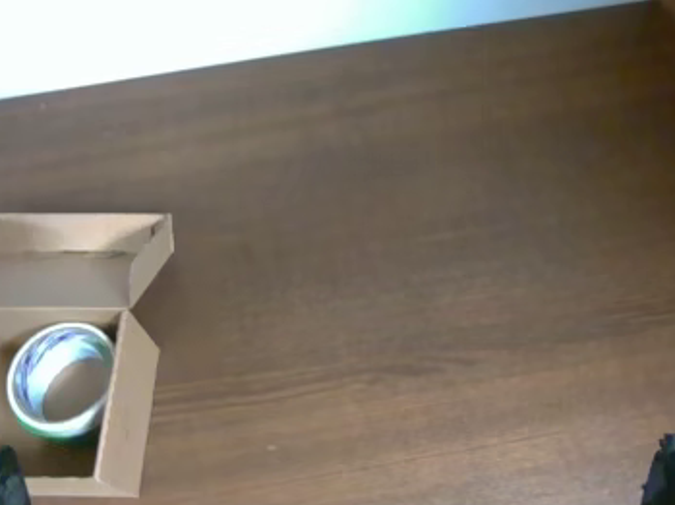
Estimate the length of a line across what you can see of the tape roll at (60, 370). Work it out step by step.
True size ~ 9.1 cm
Edge pixels: (46, 435), (70, 324)
Apparent size = sqrt((70 - 46)**2 + (435 - 324)**2) = 114 px
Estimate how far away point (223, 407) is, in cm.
56.7
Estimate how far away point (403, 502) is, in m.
0.53
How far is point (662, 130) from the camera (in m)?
0.71
